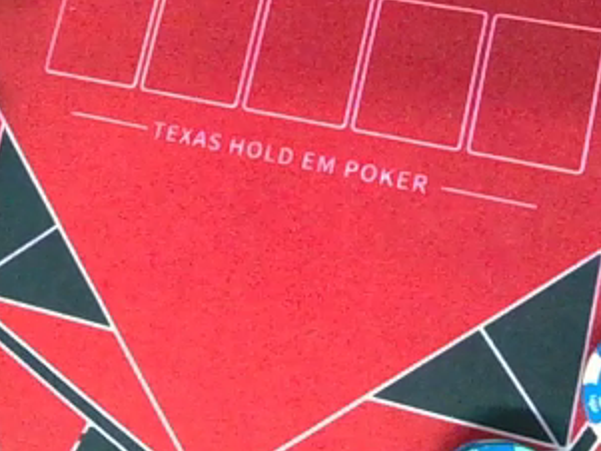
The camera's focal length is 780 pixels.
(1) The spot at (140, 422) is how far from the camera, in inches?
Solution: About 10.1 in.
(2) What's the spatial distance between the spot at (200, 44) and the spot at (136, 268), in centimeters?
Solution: Roughly 7.8 cm.
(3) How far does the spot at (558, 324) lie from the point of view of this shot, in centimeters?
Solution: I'd estimate 23.1 cm.
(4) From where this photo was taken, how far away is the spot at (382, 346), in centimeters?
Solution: Looks like 24.2 cm.
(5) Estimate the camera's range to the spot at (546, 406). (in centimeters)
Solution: Close to 23.0 cm.
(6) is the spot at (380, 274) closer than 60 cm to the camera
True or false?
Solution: true
